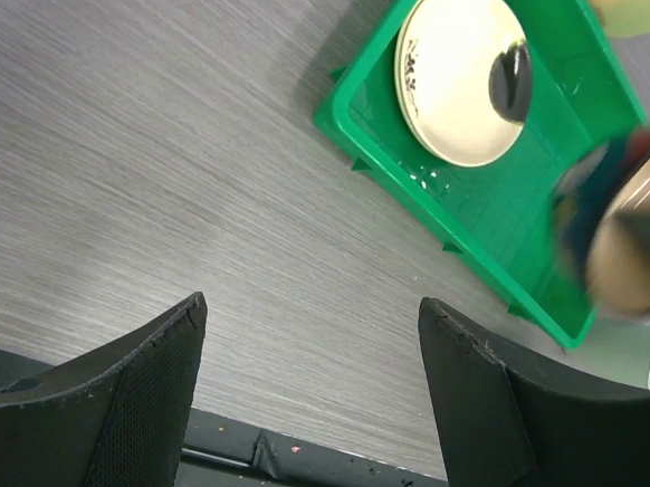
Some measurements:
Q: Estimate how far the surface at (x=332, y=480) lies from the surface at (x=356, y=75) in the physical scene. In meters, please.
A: Around 0.365 meters
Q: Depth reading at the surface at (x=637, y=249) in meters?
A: Around 0.272 meters
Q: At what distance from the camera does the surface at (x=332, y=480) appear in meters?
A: Around 0.419 meters
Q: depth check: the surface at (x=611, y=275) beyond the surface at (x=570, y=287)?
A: No
